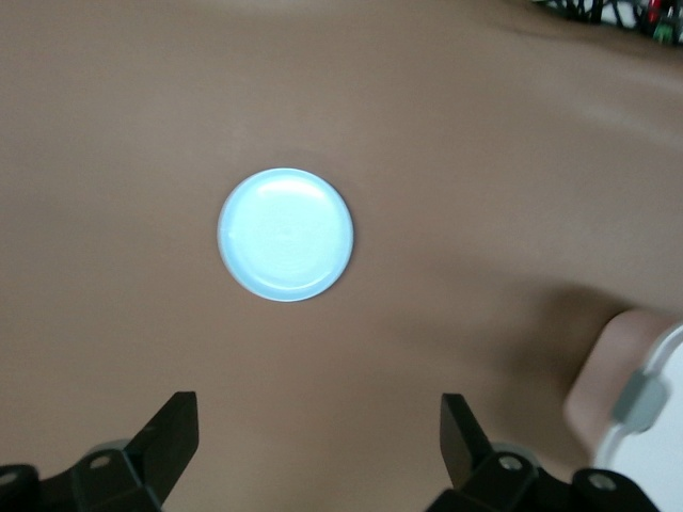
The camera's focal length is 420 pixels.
The forward distance from the fingertips along the gripper's pointing direction to the container at [640, 405] is 257 millimeters.
